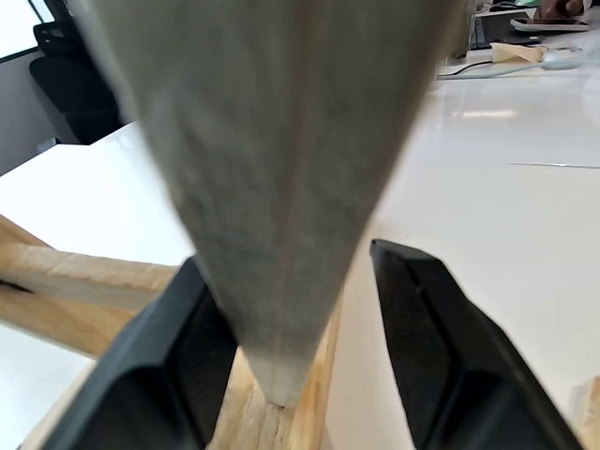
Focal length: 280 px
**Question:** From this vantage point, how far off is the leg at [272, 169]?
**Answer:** 4.4 cm or so.

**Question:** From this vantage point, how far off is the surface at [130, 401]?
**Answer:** 5.2 cm or so.

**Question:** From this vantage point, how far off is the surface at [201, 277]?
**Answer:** 6.8 cm or so.

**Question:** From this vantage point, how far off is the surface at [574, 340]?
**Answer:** 17.5 cm or so.

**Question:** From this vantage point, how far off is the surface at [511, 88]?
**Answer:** 42.1 cm or so.

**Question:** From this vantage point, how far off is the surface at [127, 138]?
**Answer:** 63.0 cm or so.

